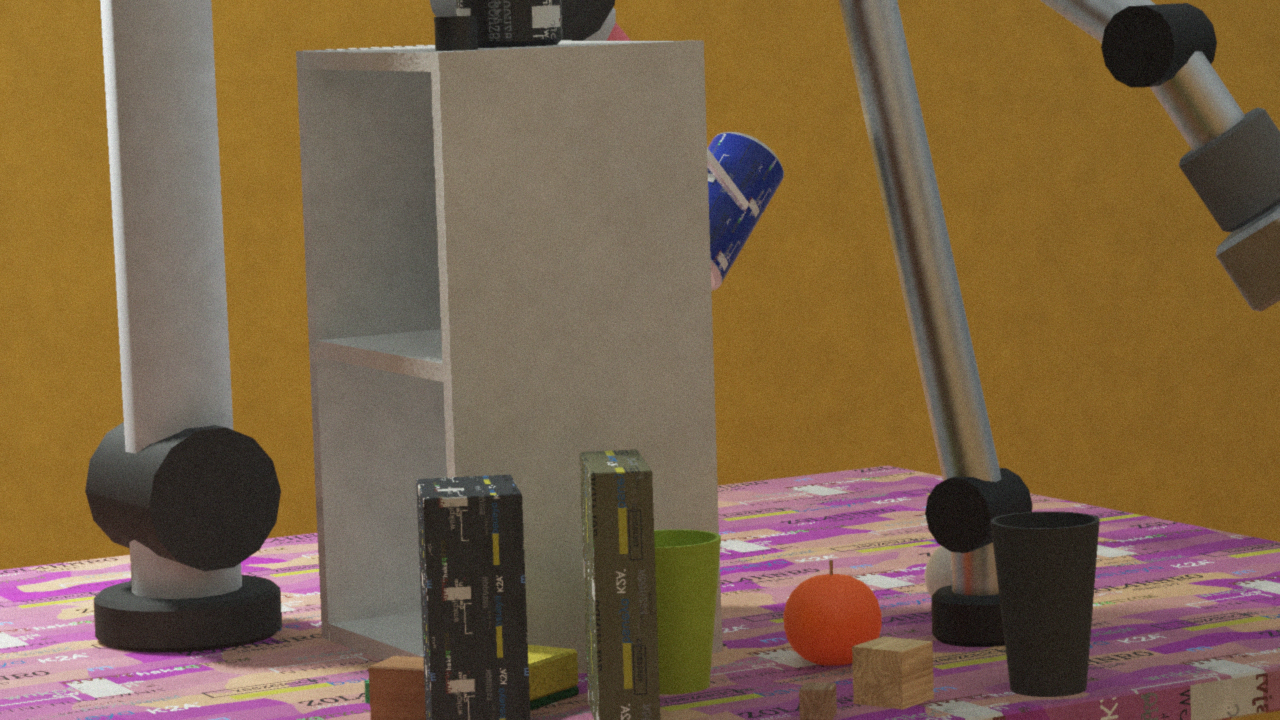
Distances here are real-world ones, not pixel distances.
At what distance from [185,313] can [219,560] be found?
182mm

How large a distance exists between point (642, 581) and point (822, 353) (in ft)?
11.526

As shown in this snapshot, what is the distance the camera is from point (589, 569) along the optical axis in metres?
2.227

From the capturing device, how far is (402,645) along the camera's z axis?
96.63 inches

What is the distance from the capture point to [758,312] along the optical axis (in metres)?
5.610

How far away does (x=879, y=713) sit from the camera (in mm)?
2239

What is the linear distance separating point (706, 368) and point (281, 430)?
2.799 m

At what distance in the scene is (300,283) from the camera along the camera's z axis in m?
5.166

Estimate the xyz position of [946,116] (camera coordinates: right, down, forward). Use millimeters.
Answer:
(512, -406, 5782)

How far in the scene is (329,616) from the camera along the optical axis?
254.7cm

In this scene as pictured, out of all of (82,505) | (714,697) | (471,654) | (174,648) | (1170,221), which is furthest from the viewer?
(1170,221)

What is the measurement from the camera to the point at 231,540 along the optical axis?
8.322 ft

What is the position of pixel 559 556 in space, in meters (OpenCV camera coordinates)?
(-0.055, 0.135, 2.386)

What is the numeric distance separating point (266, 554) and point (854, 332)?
112.71 inches

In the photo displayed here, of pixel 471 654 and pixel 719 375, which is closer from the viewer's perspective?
pixel 471 654

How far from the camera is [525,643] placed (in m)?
2.140

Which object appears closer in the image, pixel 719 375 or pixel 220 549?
pixel 220 549
